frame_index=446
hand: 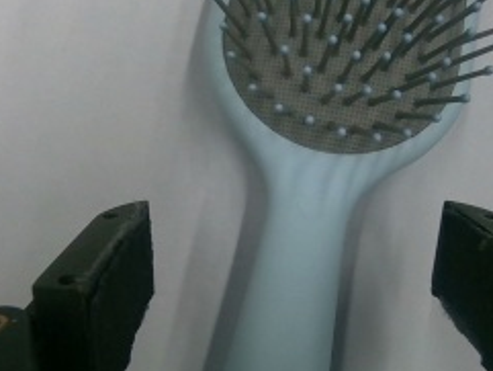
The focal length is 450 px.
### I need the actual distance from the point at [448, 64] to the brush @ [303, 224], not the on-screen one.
It's about 1.8 inches.

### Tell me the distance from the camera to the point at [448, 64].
3.6 inches.

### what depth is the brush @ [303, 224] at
It's about 3.8 inches away.

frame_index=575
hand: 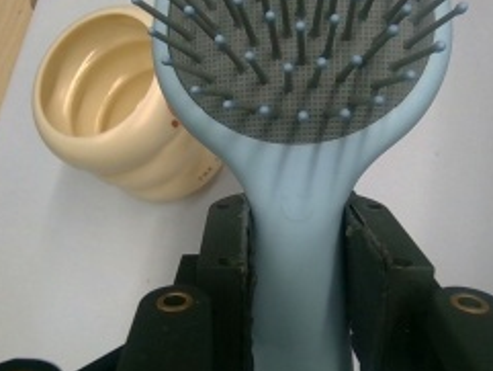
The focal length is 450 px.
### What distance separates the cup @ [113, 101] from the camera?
Around 12.2 inches.

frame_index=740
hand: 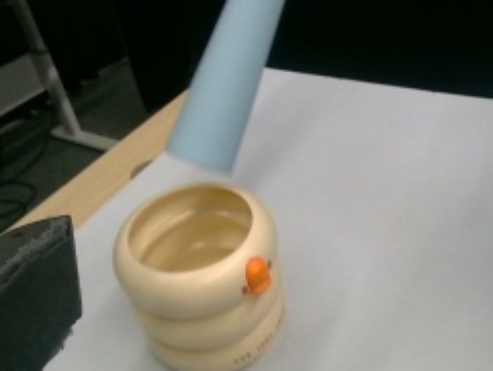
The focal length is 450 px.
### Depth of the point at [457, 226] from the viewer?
15.0 inches or so.

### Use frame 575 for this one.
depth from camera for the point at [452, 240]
It's 10.4 inches away.

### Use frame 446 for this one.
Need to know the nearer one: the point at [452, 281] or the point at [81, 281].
Pretty sure it's the point at [81, 281].

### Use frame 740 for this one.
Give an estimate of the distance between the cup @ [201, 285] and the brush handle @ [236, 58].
4.9 inches

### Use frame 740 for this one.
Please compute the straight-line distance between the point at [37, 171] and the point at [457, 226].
Close to 70.2 inches.

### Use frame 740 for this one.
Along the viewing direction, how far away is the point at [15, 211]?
Maybe 64.4 inches.

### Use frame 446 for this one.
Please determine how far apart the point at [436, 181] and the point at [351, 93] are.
Around 2.1 inches, point to point.

